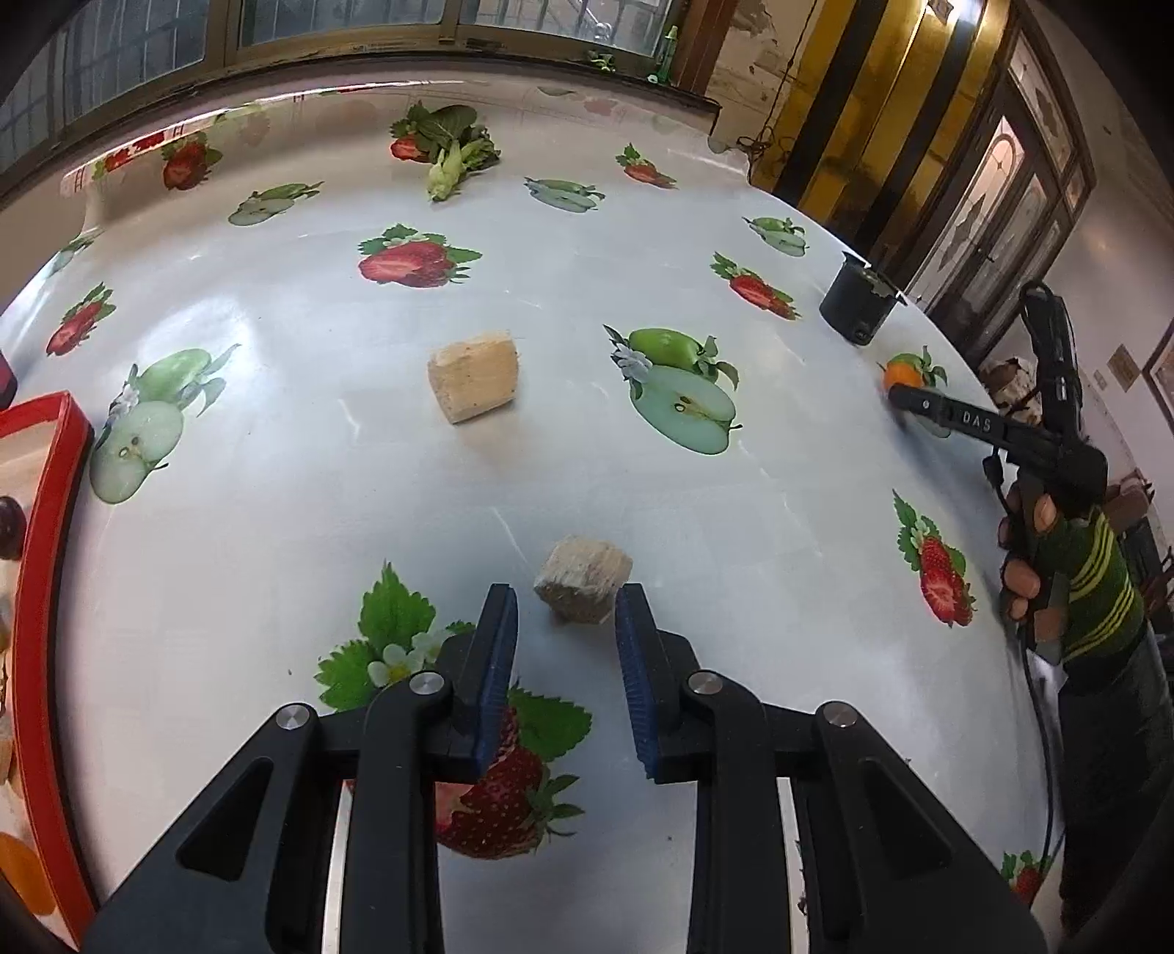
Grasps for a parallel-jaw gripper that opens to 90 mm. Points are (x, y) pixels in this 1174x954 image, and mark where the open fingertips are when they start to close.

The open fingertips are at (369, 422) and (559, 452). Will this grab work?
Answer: No

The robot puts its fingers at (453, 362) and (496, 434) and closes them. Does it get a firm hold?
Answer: Yes

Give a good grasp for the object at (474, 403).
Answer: [[381, 387], [559, 409]]

